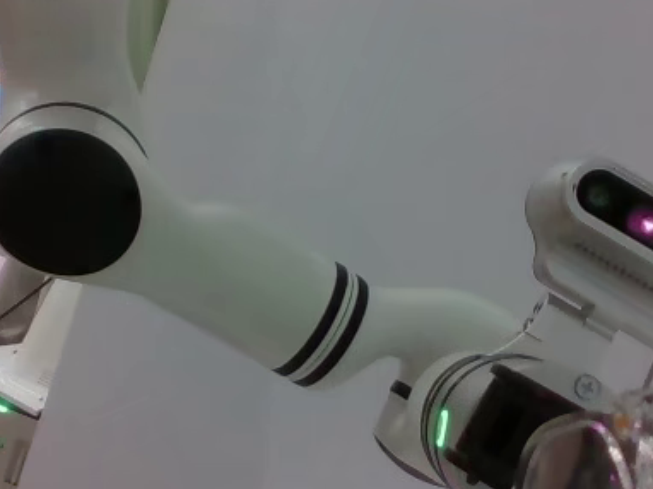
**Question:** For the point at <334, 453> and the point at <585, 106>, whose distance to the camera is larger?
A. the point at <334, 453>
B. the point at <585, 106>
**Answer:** A.

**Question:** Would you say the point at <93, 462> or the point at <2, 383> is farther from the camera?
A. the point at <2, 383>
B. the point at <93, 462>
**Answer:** A.

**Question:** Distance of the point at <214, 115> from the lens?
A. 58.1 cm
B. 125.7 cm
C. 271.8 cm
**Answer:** A.

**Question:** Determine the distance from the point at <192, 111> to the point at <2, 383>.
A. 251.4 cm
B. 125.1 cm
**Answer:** B.

